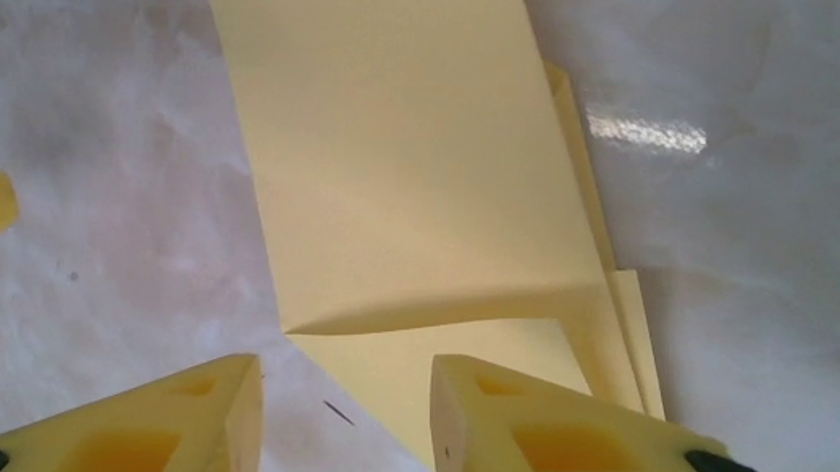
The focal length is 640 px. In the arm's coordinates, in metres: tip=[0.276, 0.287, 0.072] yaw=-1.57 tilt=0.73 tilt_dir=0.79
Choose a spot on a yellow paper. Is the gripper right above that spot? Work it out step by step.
Yellow paper: at (417, 185)
Spot straight below the gripper: (473, 316)
Error right in the image ≈ -0.012 m
Error up in the image ≈ 0.029 m
Image right, in the arm's axes = (cos(yaw), sin(yaw)) = (cos(-1.57), sin(-1.57)) = (0.001, -1.000)
Image up, in the arm's axes = (-sin(yaw), cos(yaw)) = (1.000, 0.001)
Move = error right × image right + error up × image up = -0.012 × (0.001, -1.000) + 0.029 × (1.000, 0.001) = (0.029, 0.012) m
Target = tip + move = (0.276, 0.287) + (0.029, 0.012) = (0.305, 0.299) m
Distance to move = √(0.029² + 0.012²) = 0.031 m
Lined up (within 0.02 m)? 0.031 ≥ 0.02, so no
